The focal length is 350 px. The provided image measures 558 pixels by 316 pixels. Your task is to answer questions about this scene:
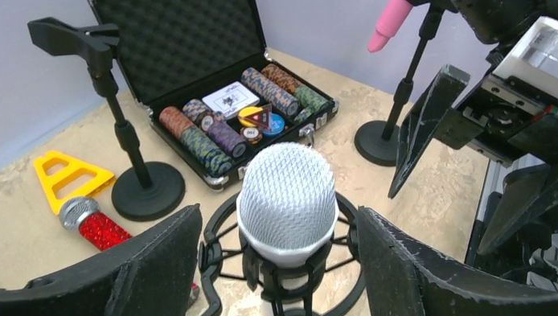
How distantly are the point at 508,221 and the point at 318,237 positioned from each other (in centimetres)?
21.4

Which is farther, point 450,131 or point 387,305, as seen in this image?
point 450,131

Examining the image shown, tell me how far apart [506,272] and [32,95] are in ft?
2.63

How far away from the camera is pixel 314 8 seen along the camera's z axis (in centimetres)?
75.7

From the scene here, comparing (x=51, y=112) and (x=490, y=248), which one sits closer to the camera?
(x=490, y=248)

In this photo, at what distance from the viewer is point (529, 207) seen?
26.6 centimetres

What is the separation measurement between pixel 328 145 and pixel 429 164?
7.51 inches

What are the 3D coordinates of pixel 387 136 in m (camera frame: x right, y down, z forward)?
(0.202, -0.040, 0.634)

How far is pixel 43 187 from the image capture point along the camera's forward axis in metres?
0.54

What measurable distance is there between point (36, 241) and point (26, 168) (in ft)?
0.50

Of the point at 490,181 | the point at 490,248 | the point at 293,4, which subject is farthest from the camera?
the point at 293,4

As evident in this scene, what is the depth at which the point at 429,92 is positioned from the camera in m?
0.27

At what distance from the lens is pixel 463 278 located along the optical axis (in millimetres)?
73

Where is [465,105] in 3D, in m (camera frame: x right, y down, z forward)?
(0.160, -0.045, 0.287)

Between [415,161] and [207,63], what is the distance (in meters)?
0.52

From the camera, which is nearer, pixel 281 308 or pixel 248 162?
pixel 281 308

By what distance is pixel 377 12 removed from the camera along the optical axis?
0.69 m

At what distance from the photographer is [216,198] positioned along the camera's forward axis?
559 mm

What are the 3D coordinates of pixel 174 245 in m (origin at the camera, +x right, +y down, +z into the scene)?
(-0.035, 0.030, 0.119)

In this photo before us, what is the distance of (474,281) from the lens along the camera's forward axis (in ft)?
0.23

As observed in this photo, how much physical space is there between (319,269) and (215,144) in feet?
1.41

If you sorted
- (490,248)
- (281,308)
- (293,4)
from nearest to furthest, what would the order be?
(281,308) < (490,248) < (293,4)

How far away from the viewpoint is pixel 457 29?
0.63m
